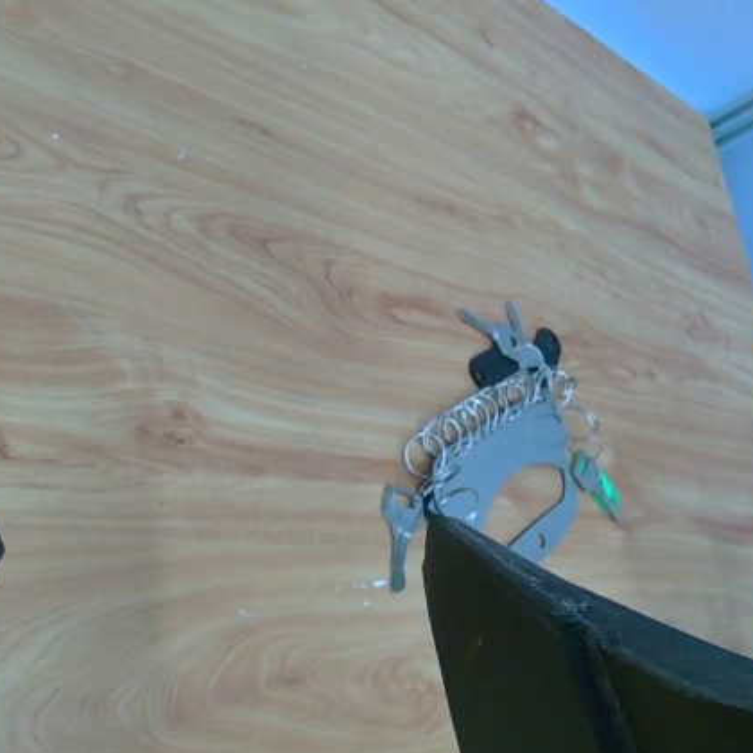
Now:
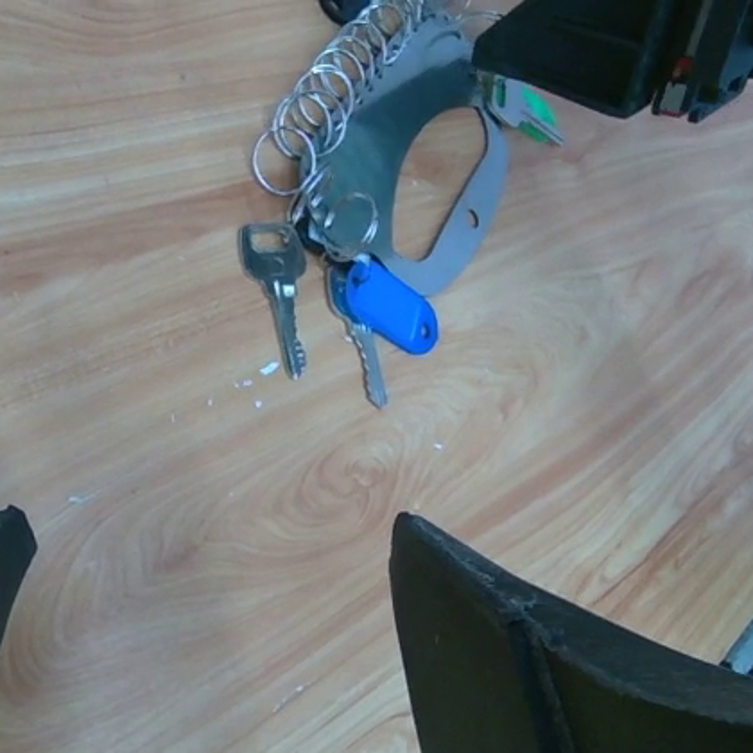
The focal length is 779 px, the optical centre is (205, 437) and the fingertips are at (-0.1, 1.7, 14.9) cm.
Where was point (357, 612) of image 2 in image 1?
out of view
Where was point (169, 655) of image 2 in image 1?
[268, 742]
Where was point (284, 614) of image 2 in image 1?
out of view
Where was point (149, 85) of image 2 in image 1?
[355, 383]
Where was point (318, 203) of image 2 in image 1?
[439, 487]
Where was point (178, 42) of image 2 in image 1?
[377, 364]
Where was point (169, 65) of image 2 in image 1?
[369, 376]
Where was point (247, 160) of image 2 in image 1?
[401, 448]
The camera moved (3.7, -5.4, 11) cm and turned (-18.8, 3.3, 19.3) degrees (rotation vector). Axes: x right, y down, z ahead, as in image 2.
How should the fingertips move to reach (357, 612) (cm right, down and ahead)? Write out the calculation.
Match in image 1: out of view, so can't triangulate
Estimated depth ≈ 25.3 cm
Right of the camera = (x - centre x) * depth / focal length = (357 - 205) * 25.3 / 779 = 4.9 cm
Down from the camera = (y - centre y) * depth / focal length = (612 - 437) * 25.3 / 779 = 5.7 cm
Offset = (right, down, depth) - fingertips = (4.9, 5.7, 25.3) - (-0.1, 1.7, 14.9) = (5.0, 4.0, 10.4) cm
Between the fingers? no
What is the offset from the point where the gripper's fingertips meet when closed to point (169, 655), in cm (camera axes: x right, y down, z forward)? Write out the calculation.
Match in image 1: (268, 742)
Lens distortion: small
Corrected for the turn = (268, 742) rotated by (18.8, -3.3, -19.3) degrees = (270, 448)
Shift in y = 448 - 655 = -207 px
Pixels from centre = 448 - 437 = 11 px
Depth = (focal length * move down - pixels from centre * move ahead) / shift = (779 * (-5.4) - 11 * 11) / (-207) = (-4206.6 - 121) / (-207) = -4327.6 / (-207) = 20.9 cm
Right of the camera = (x - centre x) * depth / focal length = (169 - 205) * 20.9 / 779 = -1.0 cm
Down from the camera = (y - centre y) * depth / focal length = (655 - 437) * 20.9 / 779 = 5.8 cm
Offset = (right, down, depth) - fingertips = (-1.0, 5.8, 20.9) - (-0.1, 1.7, 14.9) = (-0.9, 4.1, 6.0) cm
Between the fingers? no
